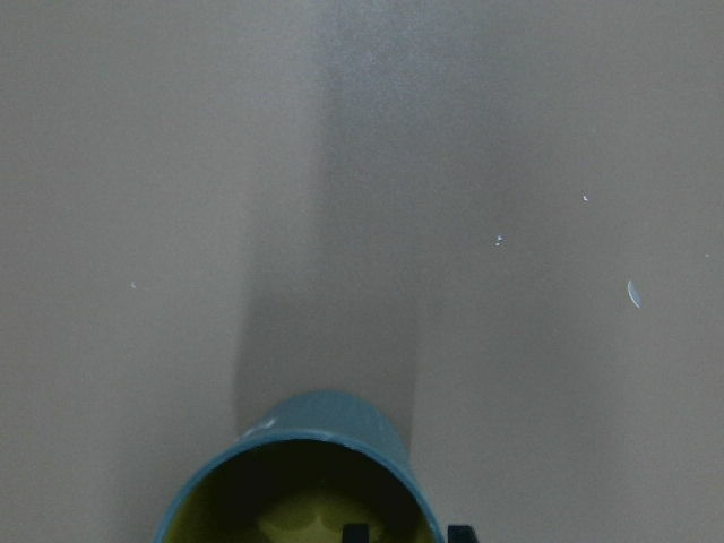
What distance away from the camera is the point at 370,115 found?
0.825ft

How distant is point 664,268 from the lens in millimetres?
247

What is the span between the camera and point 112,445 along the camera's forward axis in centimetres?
24.0

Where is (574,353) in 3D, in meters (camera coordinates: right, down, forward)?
(0.098, 0.039, 0.244)

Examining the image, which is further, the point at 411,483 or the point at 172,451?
the point at 172,451

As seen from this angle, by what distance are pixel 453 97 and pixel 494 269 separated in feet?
0.28

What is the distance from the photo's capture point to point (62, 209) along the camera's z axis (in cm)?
24.7

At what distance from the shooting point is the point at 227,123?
9.87 inches

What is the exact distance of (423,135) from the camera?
0.823 ft

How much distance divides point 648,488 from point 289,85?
25.3cm

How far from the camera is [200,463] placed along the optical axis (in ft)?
0.79

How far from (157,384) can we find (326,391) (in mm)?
78

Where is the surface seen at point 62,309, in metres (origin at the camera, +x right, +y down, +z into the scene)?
(-0.140, 0.018, 0.244)

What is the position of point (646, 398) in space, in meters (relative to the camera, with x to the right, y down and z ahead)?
(0.132, 0.060, 0.243)

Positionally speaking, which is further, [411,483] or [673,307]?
[673,307]

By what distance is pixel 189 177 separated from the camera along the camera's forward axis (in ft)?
0.82

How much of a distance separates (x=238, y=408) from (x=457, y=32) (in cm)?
20.8

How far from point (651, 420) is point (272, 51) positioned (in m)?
0.25

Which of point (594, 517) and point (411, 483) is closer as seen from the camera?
point (411, 483)

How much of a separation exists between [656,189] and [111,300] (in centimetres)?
26.3

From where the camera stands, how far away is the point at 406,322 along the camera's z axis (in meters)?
0.24
